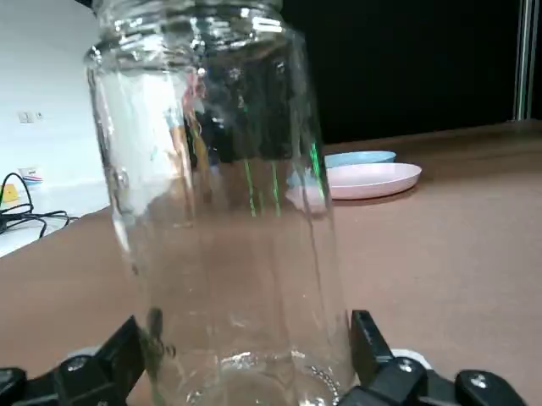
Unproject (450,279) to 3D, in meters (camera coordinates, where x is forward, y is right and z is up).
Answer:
(0.228, 0.125, -0.050)

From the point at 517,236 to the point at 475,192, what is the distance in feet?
0.495

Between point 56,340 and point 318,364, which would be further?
point 56,340

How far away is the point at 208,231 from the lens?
10.5 centimetres

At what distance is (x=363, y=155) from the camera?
712mm

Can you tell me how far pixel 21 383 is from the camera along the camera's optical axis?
0.093 meters

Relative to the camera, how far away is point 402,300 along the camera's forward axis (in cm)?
21.2

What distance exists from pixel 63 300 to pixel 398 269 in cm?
28.0

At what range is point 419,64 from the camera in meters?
1.114

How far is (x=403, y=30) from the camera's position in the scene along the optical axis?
109.0 cm

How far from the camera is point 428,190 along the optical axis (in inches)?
17.83

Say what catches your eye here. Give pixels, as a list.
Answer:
- glass jar [221, 212]

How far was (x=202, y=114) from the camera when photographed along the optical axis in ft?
0.320

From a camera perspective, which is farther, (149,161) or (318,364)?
(318,364)

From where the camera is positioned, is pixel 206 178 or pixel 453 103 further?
pixel 453 103

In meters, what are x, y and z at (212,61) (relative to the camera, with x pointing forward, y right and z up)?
(0.096, -0.017, 0.043)

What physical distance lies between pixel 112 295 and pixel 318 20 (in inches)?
44.49

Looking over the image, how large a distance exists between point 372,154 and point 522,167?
10.60 inches
